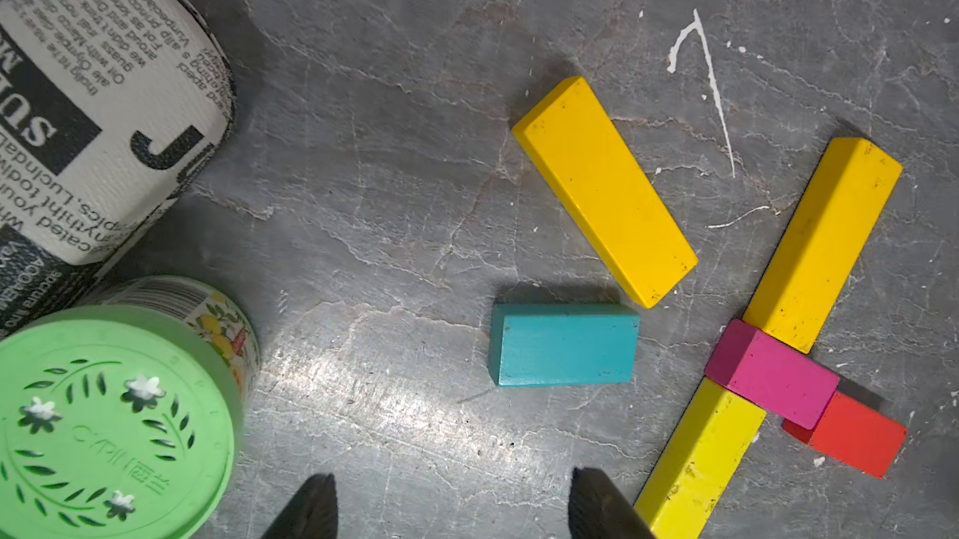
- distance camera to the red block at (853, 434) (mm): 231
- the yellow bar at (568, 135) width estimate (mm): 33
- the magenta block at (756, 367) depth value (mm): 211
